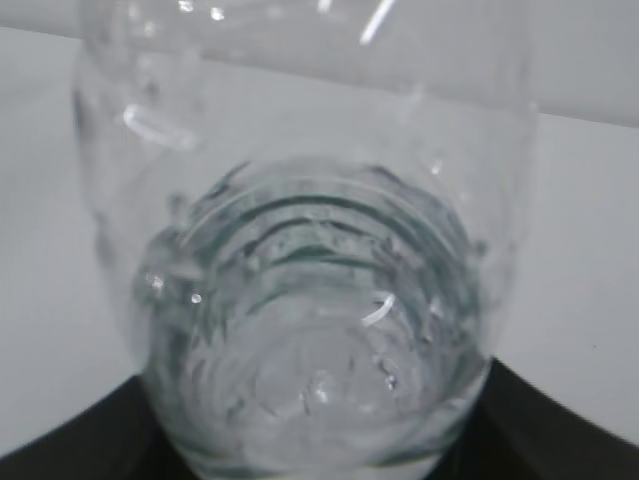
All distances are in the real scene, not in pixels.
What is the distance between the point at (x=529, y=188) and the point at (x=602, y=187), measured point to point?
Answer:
The distance is about 5.6 cm.
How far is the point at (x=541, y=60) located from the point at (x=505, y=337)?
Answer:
That's roughly 28.9 cm.
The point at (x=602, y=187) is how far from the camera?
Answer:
Looks like 36.9 cm.
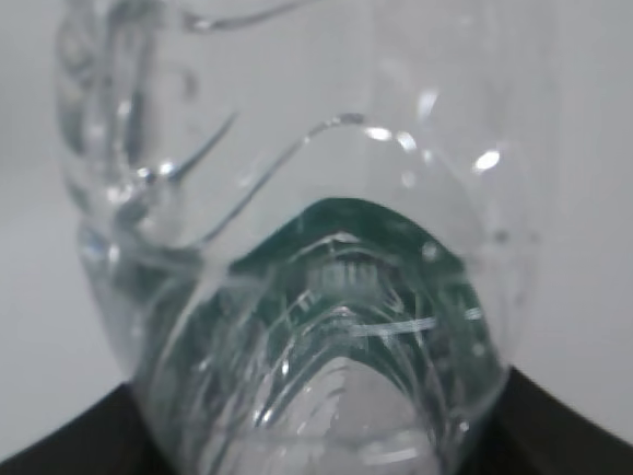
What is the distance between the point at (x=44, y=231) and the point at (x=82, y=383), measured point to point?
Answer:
The distance is about 12.6 cm.
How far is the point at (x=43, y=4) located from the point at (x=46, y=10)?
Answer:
That's roughly 0.4 cm.
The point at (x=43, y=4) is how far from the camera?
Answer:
Looks like 29.5 cm.
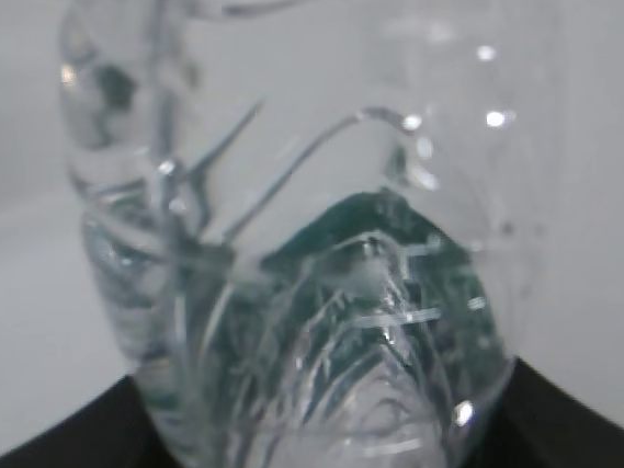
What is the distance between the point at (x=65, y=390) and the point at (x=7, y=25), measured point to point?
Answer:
The distance is about 19.3 cm.
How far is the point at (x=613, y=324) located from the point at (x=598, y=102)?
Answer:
That's roughly 12.5 cm.
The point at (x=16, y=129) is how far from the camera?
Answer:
Looks like 26.9 cm.
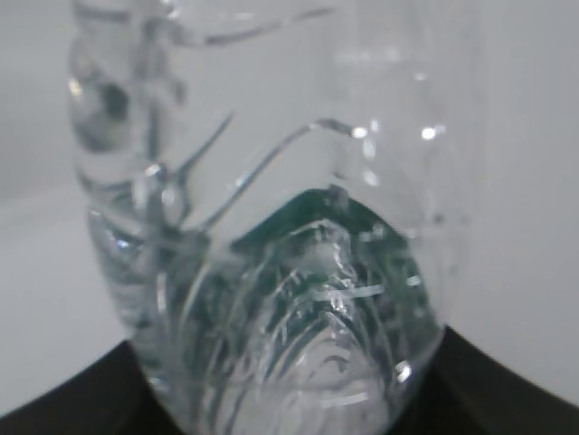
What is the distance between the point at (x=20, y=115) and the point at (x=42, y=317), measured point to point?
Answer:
The distance is about 13.3 cm.
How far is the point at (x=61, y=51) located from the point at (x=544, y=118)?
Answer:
That's roughly 31.4 cm.
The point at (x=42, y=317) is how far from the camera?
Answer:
Looks like 29.7 cm.
